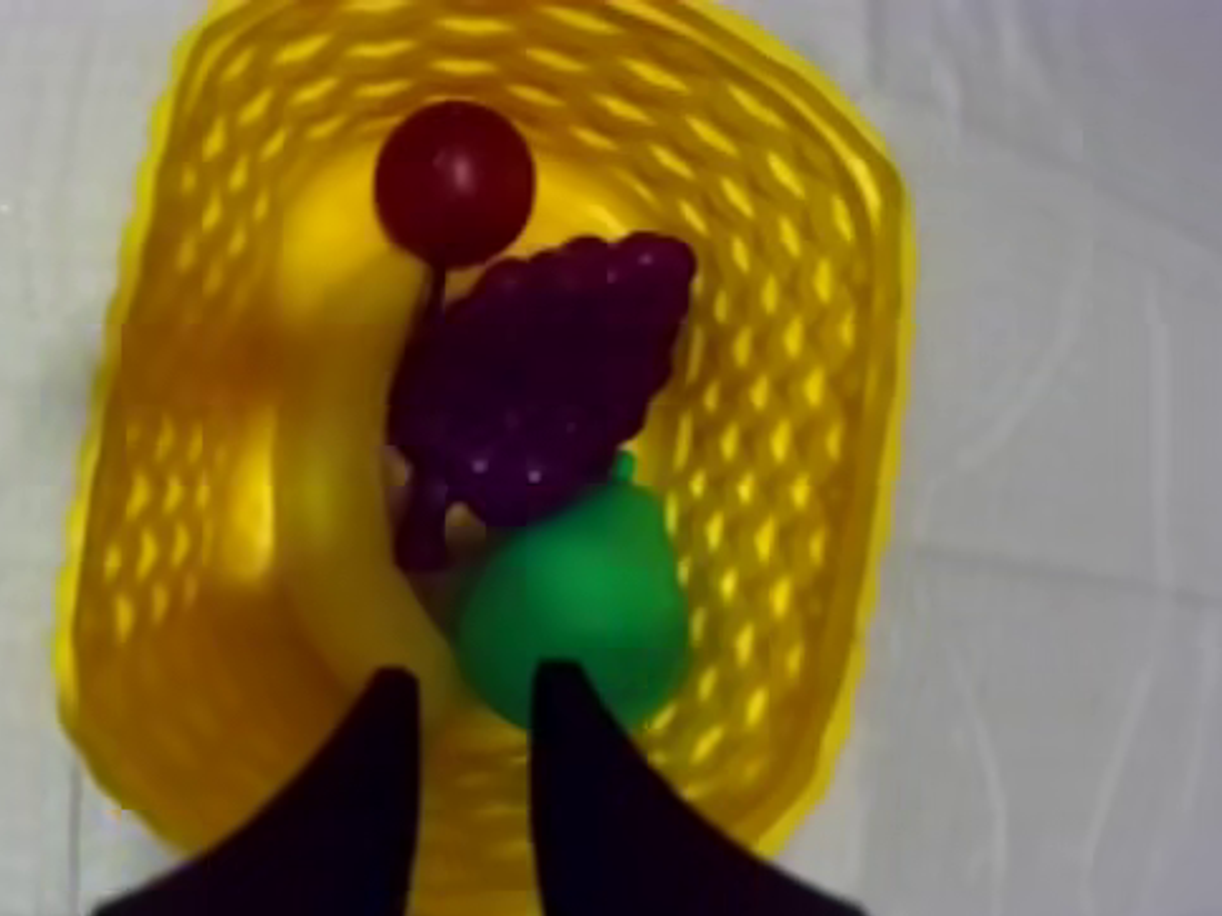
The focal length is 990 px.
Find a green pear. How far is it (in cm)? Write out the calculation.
Pixel: (578, 600)
Edge pixels: (478, 696), (674, 565)
Size in pixels = sqrt((674 - 478)^2 + (696 - 565)^2) = 236 px
Actual size ≈ 6.4 cm
Distance from the camera = focal length * actual size / size in pixels = 990 * 6.4 / 236 = 26.8 cm
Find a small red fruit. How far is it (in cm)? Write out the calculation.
Pixel: (454, 170)
Edge pixels: (454, 102), (454, 269)
Size in pixels = 269 - 102 = 167 px
Actual size ≈ 4.8 cm
Distance from the camera = focal length * actual size / size in pixels = 990 * 4.8 / 167 = 28.5 cm
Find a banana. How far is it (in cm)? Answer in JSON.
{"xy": [327, 431], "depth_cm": 27.1}
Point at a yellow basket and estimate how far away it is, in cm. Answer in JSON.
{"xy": [828, 330], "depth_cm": 25.2}
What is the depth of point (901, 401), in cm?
21.9
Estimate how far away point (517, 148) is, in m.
0.267
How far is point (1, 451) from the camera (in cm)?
27.0
